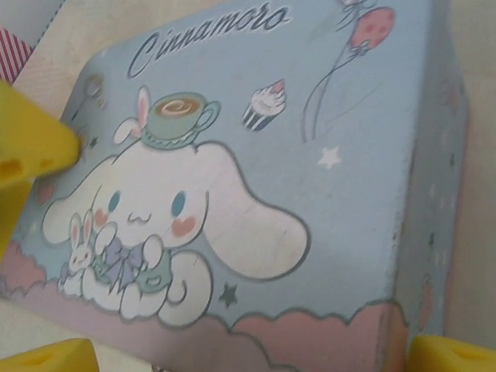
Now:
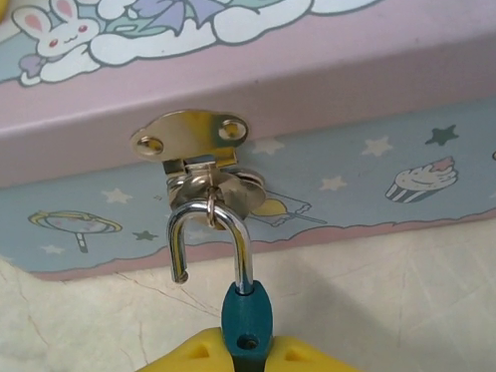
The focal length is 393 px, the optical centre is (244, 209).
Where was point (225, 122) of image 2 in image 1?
moved
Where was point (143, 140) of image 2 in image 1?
moved
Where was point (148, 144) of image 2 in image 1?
moved
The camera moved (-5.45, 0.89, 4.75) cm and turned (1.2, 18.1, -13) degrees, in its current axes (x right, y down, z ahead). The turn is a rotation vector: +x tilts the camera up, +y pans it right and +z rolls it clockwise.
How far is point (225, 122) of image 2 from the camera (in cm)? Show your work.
In image 1: it moved, so can't triangulate
Depth by eye ≈ 7.1 cm
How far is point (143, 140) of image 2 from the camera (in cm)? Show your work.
In image 1: it moved, so can't triangulate
Depth by eye ≈ 7.2 cm
